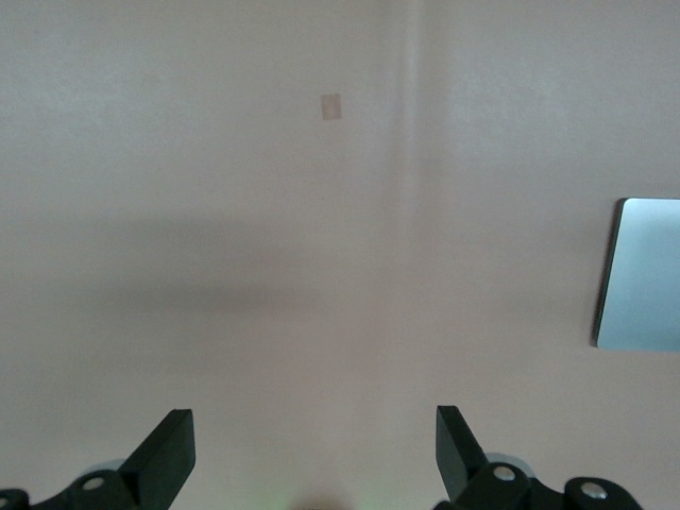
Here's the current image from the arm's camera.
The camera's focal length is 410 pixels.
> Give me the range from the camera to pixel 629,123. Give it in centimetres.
Around 50.5cm.
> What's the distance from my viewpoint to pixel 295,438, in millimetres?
Around 625mm.
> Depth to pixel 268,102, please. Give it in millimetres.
Around 508mm.
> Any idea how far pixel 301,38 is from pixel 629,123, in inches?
Around 16.4in.
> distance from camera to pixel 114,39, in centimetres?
Around 49.5cm.
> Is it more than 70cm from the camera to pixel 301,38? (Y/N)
N.
